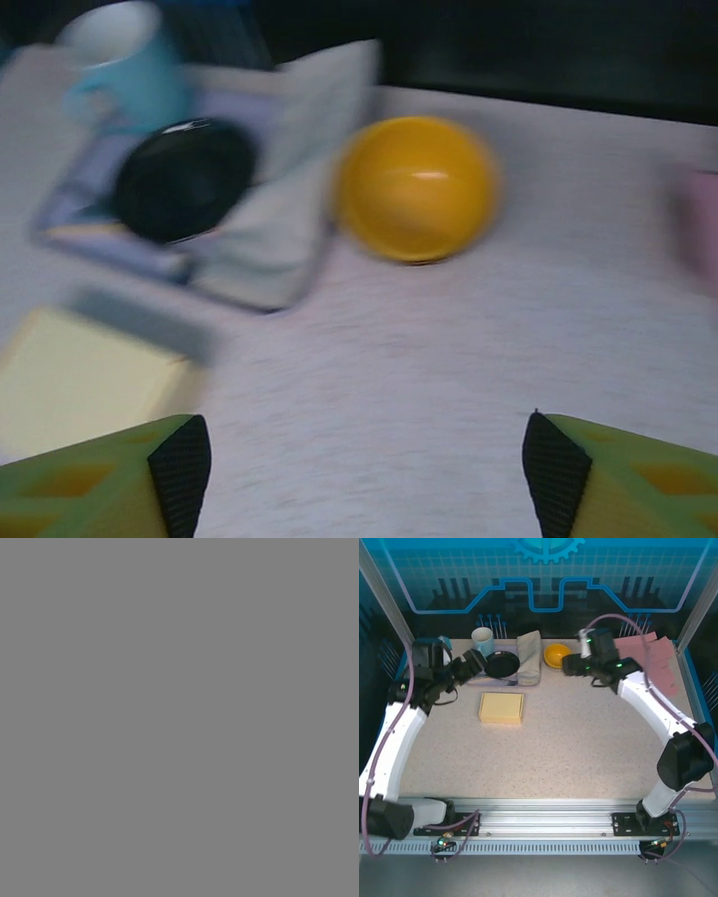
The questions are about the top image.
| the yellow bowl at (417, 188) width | 116 millimetres |
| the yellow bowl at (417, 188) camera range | 338 millimetres |
